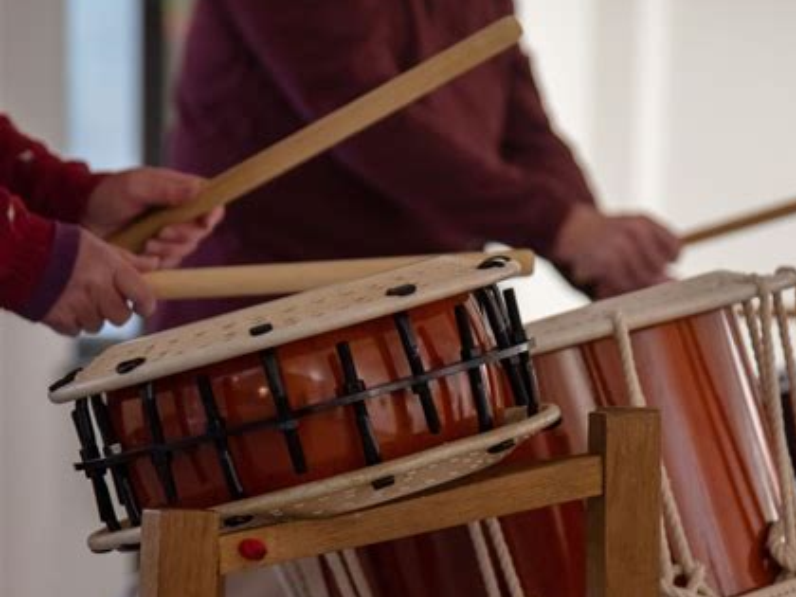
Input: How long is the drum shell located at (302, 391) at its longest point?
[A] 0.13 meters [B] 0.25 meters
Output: [B] 0.25 meters
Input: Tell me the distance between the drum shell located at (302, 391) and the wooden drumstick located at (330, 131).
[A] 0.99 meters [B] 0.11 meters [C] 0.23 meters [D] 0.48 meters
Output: [D] 0.48 meters
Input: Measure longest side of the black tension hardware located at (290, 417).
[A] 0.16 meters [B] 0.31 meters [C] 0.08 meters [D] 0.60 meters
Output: [B] 0.31 meters
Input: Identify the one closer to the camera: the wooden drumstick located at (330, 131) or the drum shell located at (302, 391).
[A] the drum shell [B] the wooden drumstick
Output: [A] the drum shell
